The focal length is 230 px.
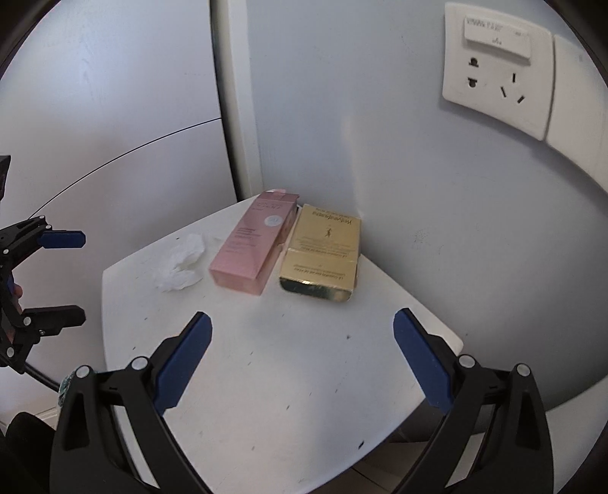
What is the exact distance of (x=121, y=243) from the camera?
37.1cm

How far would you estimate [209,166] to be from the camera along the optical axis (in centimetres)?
42.3

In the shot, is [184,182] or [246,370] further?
[184,182]

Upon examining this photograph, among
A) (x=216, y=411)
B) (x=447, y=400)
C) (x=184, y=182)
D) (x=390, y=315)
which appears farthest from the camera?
(x=184, y=182)

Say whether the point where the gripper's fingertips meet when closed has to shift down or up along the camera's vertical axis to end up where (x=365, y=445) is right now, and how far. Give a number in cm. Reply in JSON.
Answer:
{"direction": "down", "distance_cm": 12.6}

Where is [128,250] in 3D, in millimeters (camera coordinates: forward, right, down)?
(391, -376, -13)

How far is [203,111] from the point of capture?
13.58 inches

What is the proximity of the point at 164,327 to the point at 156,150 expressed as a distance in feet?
1.034

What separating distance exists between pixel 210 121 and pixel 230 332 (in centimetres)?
38.1

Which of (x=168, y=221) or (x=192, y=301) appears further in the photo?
(x=168, y=221)

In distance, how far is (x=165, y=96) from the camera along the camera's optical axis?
27.9cm

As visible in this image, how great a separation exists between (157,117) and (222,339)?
38.4cm

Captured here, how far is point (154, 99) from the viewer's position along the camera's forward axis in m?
0.269

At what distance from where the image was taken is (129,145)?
28.8 centimetres

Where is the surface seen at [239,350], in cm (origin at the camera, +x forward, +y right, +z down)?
(21.7, -6.6, 9.7)

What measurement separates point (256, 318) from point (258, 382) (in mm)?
74

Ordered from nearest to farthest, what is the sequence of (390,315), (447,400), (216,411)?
(447,400), (216,411), (390,315)

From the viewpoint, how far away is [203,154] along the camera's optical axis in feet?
1.311

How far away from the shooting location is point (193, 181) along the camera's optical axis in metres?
0.418

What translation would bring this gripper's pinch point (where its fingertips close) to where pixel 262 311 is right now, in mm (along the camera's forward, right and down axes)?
(124, -48, 25)

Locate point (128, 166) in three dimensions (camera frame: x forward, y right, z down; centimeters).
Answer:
(30.8, -32.0, -16.3)

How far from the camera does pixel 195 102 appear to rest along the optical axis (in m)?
0.323

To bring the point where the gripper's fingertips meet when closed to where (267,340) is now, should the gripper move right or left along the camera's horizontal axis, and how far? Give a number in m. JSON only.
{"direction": "left", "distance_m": 0.039}

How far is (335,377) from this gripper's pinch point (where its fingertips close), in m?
0.104

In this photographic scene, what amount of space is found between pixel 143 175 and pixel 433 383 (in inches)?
19.14

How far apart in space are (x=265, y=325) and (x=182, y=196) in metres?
0.341

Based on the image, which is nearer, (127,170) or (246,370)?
(246,370)
